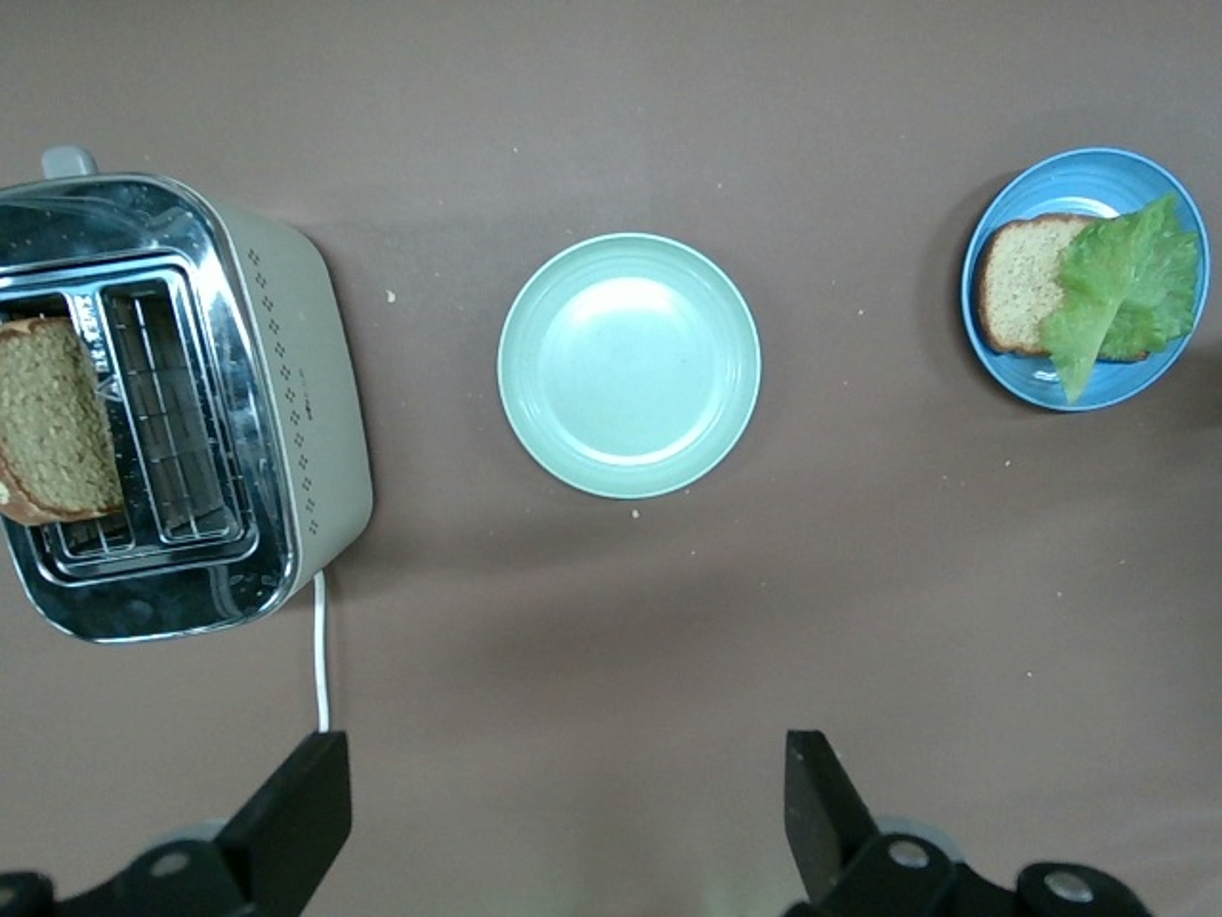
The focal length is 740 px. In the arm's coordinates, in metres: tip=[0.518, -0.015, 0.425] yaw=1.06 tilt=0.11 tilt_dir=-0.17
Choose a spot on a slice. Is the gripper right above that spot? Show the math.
Slice: pixel (58, 447)
Where the gripper would land: (583, 443)
Error right in the picture ~ -0.269 m
Error up in the picture ~ 0.036 m
Picture right, in the arm's axes = (cos(yaw), sin(yaw)) = (cos(1.06), sin(1.06)) = (0.489, 0.872)
Picture up, in the arm's axes = (-sin(yaw), cos(yaw)) = (-0.872, 0.489)
Move = error right * picture right + error up * picture up = -0.269 * (0.489, 0.872) + 0.036 * (-0.872, 0.489) = (-0.163, -0.217) m
Goal = tip + move = (0.518, -0.015) + (-0.163, -0.217) = (0.355, -0.232) m
Length of the move = sqrt((-0.163)**2 + (-0.217)**2) = 0.271 m
Lined up (within 0.02 m)? 0.271 >= 0.02, so no
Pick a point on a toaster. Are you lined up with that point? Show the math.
Toaster: pixel (197, 300)
Where the gripper would land: (583, 443)
Error right in the picture ~ -0.196 m
Error up in the picture ~ 0.109 m
Picture right, in the arm's axes = (cos(yaw), sin(yaw)) = (cos(1.06), sin(1.06)) = (0.489, 0.872)
Picture up, in the arm's axes = (-sin(yaw), cos(yaw)) = (-0.872, 0.489)
Move = error right * picture right + error up * picture up = -0.196 * (0.489, 0.872) + 0.109 * (-0.872, 0.489) = (-0.191, -0.118) m
Goal = tip + move = (0.518, -0.015) + (-0.191, -0.118) = (0.327, -0.133) m
Length of the move = sqrt((-0.191)**2 + (-0.118)**2) = 0.225 m
Lined up (within 0.02 m)? 0.225 >= 0.02, so no
